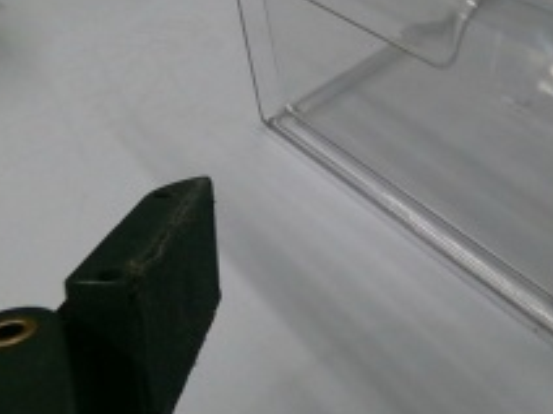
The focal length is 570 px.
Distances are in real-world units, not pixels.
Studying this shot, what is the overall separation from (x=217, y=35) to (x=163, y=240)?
0.805ft

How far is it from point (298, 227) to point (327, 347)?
1.98 inches

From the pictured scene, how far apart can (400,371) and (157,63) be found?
0.202 m

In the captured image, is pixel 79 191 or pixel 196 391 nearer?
pixel 196 391

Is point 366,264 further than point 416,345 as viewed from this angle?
Yes

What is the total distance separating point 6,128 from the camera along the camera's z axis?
0.906ft

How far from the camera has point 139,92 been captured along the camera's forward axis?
0.283 meters

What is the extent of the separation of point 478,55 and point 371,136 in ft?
0.236

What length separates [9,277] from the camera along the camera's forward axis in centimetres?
21.7

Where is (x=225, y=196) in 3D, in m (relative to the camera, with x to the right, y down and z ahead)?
(-0.019, -0.004, 0.229)

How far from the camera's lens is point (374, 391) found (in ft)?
0.552

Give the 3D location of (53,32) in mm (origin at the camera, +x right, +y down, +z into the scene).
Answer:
(-123, -98, 330)

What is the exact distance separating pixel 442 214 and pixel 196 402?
0.343 ft

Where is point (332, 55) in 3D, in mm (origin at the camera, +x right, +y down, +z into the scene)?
(20, -51, 191)

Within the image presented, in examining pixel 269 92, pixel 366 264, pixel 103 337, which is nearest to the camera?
pixel 103 337

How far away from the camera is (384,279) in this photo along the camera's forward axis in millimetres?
193

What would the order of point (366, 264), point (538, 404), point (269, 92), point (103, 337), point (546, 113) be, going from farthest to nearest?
point (269, 92) → point (366, 264) → point (538, 404) → point (546, 113) → point (103, 337)

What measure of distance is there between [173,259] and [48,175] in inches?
7.33

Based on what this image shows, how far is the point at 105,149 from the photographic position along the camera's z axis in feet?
0.846

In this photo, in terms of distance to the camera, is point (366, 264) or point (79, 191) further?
point (79, 191)

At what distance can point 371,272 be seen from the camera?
19.6 cm

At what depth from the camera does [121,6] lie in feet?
1.118

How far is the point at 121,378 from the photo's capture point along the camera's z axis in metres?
0.077
